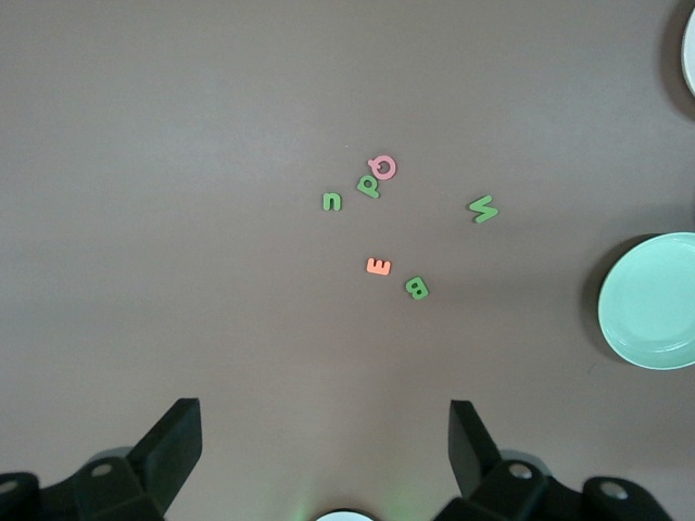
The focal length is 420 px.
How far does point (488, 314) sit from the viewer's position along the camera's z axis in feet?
2.038

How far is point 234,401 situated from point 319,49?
537 mm

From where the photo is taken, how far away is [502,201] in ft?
1.925

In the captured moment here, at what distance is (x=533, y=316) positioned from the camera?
61.9cm

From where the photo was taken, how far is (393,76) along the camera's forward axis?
0.560m

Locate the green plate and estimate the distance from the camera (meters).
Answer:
(652, 302), 0.602 meters

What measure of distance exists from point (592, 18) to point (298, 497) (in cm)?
82.8

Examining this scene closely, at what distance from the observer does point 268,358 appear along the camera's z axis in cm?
65.2

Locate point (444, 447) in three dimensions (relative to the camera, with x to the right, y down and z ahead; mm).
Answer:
(150, 292, 669)

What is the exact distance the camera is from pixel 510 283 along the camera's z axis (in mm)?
610

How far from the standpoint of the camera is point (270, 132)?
58.2 centimetres

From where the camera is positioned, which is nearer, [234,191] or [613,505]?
[613,505]

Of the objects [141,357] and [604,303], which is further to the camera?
[141,357]

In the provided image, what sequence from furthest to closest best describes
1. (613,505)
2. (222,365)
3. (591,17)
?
(222,365)
(591,17)
(613,505)

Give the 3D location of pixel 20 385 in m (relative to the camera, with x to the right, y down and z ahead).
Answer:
(-0.540, 0.197, 0.681)

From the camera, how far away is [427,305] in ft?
2.043

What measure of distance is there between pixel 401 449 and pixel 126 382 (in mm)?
455

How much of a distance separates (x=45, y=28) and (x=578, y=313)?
2.776ft
